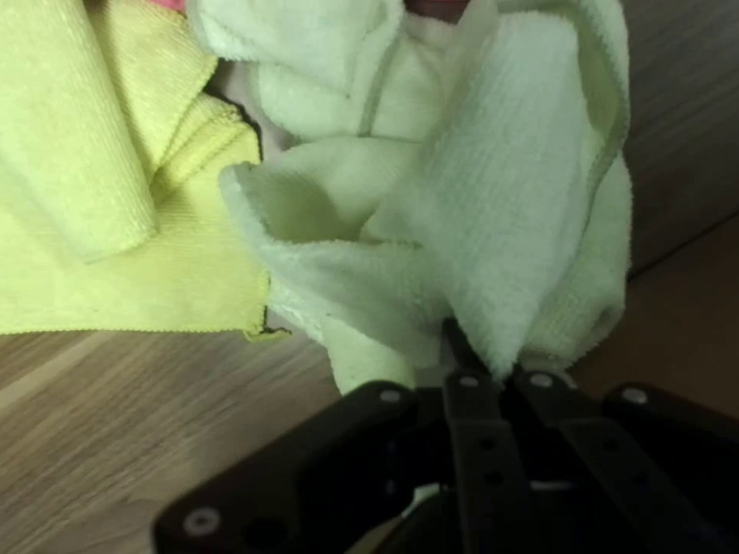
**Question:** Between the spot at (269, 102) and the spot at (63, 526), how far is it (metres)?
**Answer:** They're about 0.262 metres apart.

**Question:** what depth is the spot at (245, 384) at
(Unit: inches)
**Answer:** Estimated at 11.3 inches.

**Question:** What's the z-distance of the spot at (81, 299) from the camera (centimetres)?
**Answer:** 26.8 centimetres, roughly.

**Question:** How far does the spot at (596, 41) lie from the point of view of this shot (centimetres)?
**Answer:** Approximately 17.0 centimetres.

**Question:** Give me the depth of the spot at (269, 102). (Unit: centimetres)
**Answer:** 22.2 centimetres.

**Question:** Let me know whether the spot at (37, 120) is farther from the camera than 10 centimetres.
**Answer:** yes

